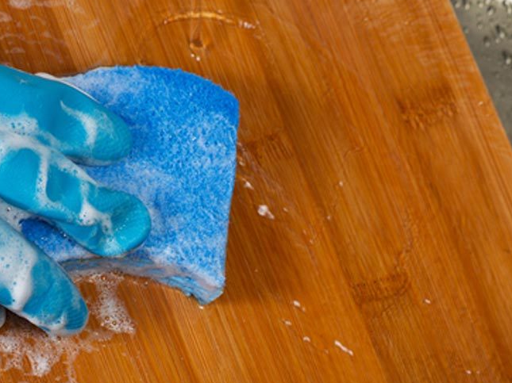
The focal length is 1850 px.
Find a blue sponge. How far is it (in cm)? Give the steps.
Pixel: (163, 178)
Edges: (159, 280), (169, 70)
Apparent span = sqrt((169 - 159)^2 + (280 - 70)^2) = 210 px
Physical span: about 7.1 cm
Depth = focal length * physical span / apparent span = 1850 * 7.1 / 210 = 62.5 cm
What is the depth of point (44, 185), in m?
0.59
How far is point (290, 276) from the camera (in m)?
0.65
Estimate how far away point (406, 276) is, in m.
0.66
